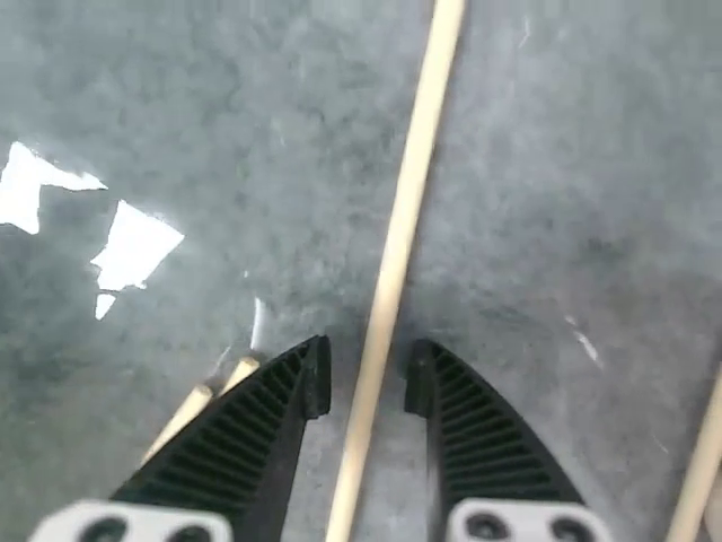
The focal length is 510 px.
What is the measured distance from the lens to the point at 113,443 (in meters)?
0.125

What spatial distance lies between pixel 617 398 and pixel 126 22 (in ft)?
0.459

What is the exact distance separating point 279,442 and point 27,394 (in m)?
0.071

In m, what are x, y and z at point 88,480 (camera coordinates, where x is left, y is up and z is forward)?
(0.071, -0.052, 0.127)

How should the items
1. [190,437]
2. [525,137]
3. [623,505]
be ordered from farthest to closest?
[623,505]
[525,137]
[190,437]

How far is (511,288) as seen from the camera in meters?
0.120

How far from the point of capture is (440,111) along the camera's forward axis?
11.0cm

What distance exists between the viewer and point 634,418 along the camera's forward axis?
0.128 m

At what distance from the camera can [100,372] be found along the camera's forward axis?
121 millimetres

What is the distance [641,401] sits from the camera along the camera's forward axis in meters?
0.127

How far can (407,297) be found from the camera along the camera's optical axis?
119mm

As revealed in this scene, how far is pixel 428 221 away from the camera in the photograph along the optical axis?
0.115 meters

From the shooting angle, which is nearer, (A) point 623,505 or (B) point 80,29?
(B) point 80,29

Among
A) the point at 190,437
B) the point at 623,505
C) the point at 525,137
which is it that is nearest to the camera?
the point at 190,437

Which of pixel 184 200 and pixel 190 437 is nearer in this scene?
pixel 190 437

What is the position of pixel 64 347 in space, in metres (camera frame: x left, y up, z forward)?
(0.072, -0.018, 0.119)

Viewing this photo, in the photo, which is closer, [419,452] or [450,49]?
[450,49]

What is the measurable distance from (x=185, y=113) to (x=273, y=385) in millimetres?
60

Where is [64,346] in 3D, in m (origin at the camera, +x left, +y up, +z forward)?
(0.072, -0.017, 0.119)

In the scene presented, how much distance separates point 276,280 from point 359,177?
0.030 meters

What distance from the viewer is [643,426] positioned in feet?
0.423

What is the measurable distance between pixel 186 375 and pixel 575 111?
107 mm

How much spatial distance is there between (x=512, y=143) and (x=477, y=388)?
53 millimetres
